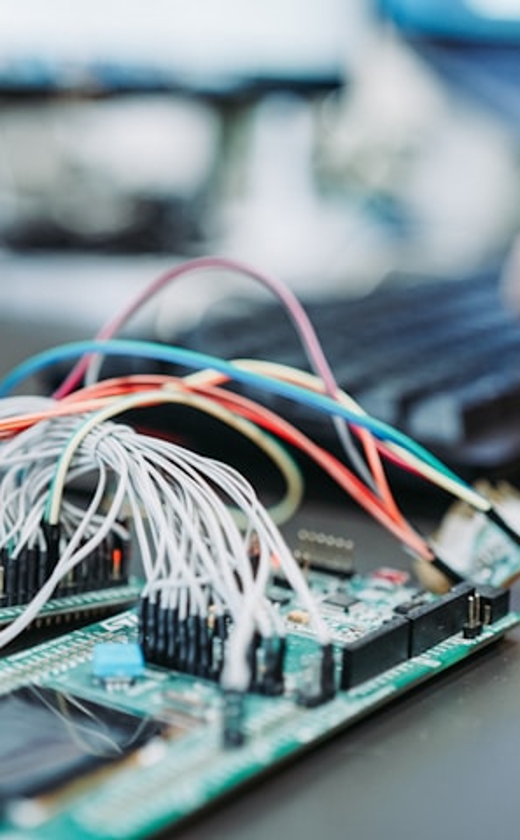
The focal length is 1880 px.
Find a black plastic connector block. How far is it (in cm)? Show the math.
Position in the image: (438, 618)
Opposite edges: (408, 651), (473, 587)
Span in pixels = sqrt((473 - 408)**2 + (651 - 587)**2) = 91 px
Physical span ~ 1.6 cm
Distance from the camera = focal length * physical span / span in pixels = 1880 * 1.6 / 91 = 33.1 cm
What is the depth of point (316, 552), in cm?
38.7
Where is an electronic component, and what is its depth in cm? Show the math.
Position in the image: (375, 651)
Opposite edges: (342, 678), (407, 627)
Span in pixels = sqrt((407 - 342)**2 + (678 - 627)**2) = 83 px
Physical span ~ 1.4 cm
Distance from the camera = focal length * physical span / span in pixels = 1880 * 1.4 / 83 = 31.7 cm
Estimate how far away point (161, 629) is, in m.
0.316
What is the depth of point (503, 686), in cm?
32.7
